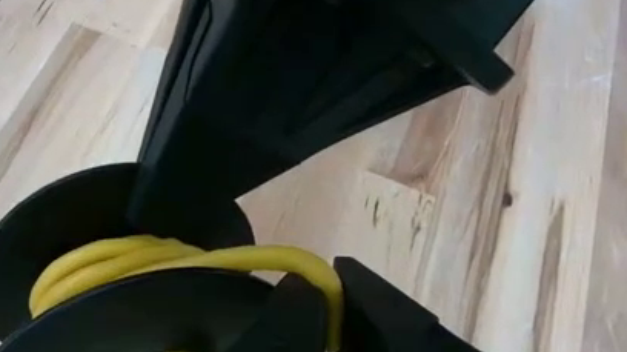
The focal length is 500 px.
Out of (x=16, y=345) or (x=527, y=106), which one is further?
(x=527, y=106)

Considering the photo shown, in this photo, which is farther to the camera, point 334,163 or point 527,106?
point 527,106

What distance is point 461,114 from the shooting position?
0.29 m

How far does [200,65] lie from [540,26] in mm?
301

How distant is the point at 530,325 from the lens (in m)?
0.25

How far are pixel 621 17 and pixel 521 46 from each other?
3.25 inches

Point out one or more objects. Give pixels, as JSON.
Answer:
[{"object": "yellow cord", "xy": [162, 255]}]

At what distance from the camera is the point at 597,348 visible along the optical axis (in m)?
0.25

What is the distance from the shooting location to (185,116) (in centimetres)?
9.3

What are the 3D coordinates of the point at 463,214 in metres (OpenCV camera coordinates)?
(0.078, 0.021, 0.269)

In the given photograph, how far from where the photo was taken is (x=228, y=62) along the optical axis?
88 millimetres

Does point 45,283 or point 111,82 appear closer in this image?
point 45,283

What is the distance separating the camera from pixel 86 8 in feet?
0.90

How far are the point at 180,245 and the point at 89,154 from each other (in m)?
0.16

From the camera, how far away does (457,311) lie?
9.72 inches

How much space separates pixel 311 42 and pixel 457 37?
0.03 metres

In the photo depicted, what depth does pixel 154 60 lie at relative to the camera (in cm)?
26.9

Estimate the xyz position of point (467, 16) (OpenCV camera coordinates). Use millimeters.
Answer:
(23, -24, 79)
